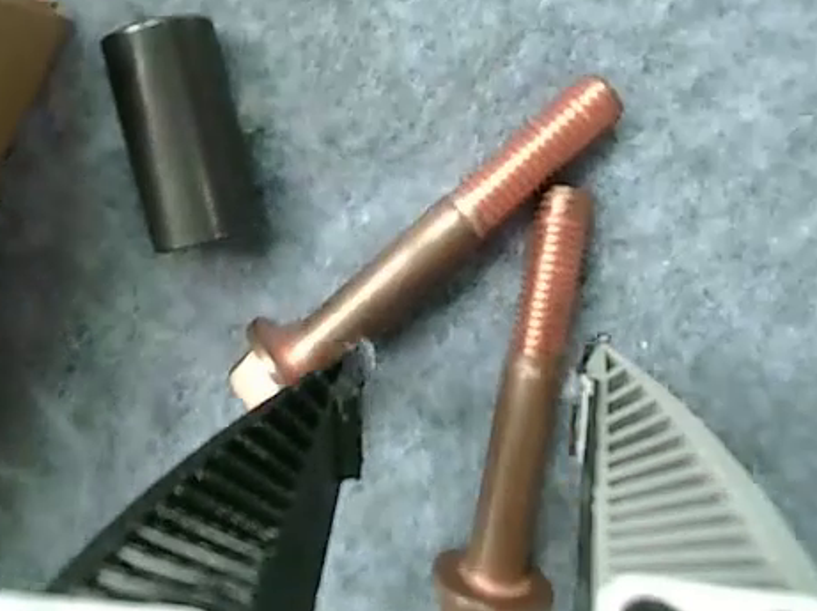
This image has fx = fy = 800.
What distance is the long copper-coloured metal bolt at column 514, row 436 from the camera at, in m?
The long copper-coloured metal bolt at column 514, row 436 sits about 0.130 m away.
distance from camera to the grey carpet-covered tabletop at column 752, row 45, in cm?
12.6 cm or so.
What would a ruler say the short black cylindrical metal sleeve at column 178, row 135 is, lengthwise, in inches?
It measures roughly 1.4 in.
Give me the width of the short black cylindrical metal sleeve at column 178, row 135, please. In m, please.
Just about 0.018 m.
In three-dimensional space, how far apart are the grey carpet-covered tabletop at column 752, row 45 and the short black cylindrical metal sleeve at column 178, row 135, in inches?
My estimate is 3.6 in.
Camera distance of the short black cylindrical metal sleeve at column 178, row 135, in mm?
122 mm or so.
